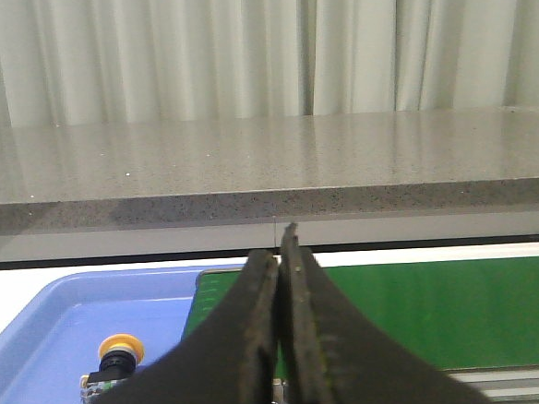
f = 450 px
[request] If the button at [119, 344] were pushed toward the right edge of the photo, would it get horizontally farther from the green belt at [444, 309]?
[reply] No.
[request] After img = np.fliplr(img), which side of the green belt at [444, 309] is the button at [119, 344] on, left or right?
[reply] Right.
